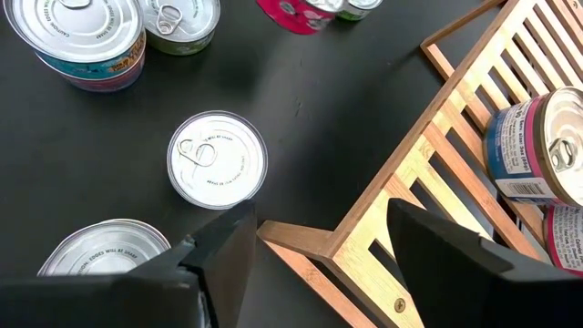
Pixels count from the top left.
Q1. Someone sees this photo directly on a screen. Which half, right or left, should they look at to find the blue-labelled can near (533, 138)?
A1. right

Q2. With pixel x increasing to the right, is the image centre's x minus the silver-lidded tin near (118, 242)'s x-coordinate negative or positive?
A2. positive

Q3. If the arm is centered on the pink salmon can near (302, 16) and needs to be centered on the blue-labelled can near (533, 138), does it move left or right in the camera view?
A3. right

